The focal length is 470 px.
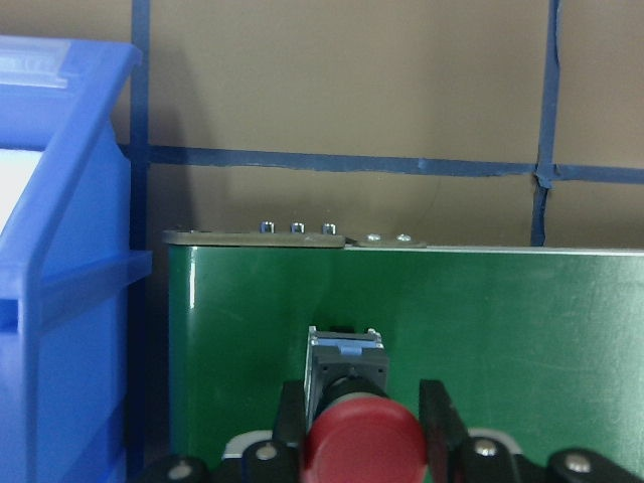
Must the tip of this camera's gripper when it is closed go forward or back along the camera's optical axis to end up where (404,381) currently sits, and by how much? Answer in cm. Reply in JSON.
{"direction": "forward", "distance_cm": 5.8}

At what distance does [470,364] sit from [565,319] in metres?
0.051

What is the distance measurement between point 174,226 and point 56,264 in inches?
4.34

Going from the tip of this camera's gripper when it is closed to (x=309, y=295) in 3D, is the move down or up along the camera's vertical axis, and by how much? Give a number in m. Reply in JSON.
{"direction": "up", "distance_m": 0.034}

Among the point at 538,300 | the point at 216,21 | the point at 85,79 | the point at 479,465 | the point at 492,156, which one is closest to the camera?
the point at 479,465

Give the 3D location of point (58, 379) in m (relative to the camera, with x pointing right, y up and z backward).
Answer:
(-0.096, -0.049, -0.167)

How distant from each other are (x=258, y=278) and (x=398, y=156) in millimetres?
125

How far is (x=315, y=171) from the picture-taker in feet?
0.910

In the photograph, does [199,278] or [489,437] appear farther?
[199,278]

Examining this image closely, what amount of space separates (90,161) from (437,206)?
0.625ft

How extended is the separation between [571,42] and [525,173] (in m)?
0.084

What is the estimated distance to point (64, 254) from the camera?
0.170 meters

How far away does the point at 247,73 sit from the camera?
0.269m

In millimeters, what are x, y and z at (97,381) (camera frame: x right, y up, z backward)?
(-104, -64, -214)

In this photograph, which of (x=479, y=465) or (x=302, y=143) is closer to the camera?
(x=479, y=465)

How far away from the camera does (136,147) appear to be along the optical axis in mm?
266

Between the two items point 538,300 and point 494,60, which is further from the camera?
point 494,60

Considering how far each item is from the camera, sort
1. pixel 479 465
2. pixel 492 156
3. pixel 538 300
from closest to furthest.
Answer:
pixel 479 465, pixel 538 300, pixel 492 156

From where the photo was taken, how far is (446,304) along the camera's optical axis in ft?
0.714

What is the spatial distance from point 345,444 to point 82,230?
0.136 m

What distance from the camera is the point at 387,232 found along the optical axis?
0.284 metres

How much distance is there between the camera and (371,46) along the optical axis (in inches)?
10.81

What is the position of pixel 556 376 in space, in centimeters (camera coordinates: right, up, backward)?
(11.2, -6.5, -22.6)

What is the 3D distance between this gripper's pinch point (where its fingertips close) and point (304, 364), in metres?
0.057

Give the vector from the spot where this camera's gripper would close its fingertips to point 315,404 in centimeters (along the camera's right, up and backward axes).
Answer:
(-1.6, -0.1, -1.0)

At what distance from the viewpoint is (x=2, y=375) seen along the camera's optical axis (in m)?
0.135

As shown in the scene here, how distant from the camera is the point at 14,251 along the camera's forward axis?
13.6cm
